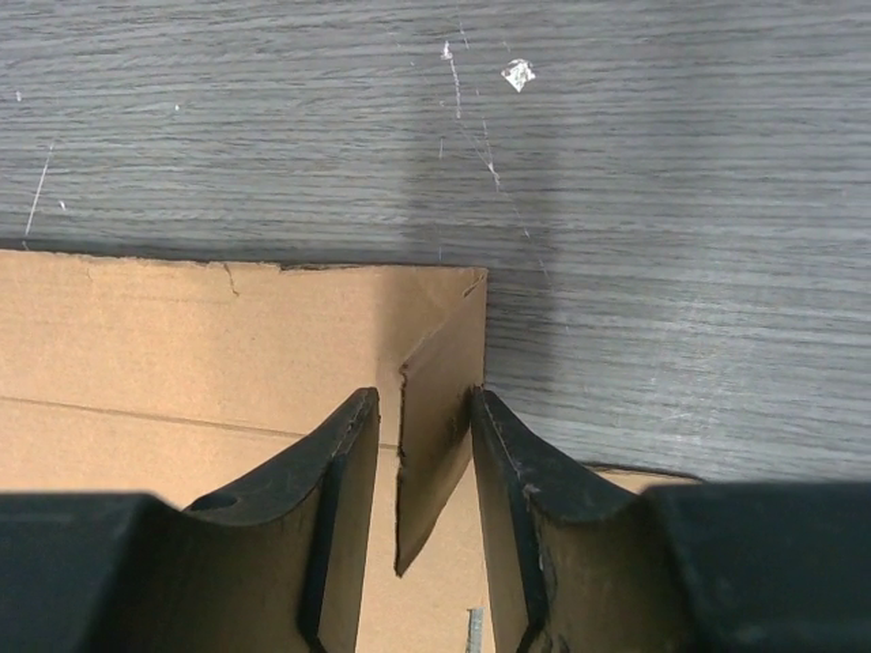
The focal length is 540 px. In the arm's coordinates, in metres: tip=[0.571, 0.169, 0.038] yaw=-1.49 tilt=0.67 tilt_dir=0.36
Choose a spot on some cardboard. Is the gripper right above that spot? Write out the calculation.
Cardboard: pixel (155, 377)
Where the gripper would land: (431, 380)
Gap right in the picture ≈ -0.100 m
Gap up in the picture ≈ -0.006 m
Picture right, in the arm's axes = (cos(yaw), sin(yaw)) = (cos(-1.49), sin(-1.49)) = (0.081, -0.997)
Picture up, in the arm's axes = (-sin(yaw), cos(yaw)) = (0.997, 0.081)
Move = gap right × picture right + gap up × picture up = -0.100 × (0.081, -0.997) + (-0.006) × (0.997, 0.081) = (-0.014, 0.099) m
Target = tip + move = (0.571, 0.169) + (-0.014, 0.099) = (0.557, 0.268) m
Length of the move = √((-0.014)² + 0.099²) = 0.100 m
Lined up (within 0.02 m)? 0.100 ≥ 0.02, so no
